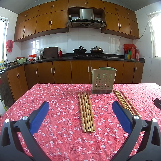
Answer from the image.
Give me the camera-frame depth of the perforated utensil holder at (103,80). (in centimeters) 40
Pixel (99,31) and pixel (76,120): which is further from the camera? pixel (99,31)
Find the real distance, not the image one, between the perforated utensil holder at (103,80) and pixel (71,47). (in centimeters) 176
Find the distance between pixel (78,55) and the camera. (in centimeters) 167
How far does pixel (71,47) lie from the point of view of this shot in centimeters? 188
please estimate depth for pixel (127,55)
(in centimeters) 180
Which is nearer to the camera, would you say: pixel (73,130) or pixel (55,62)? pixel (73,130)
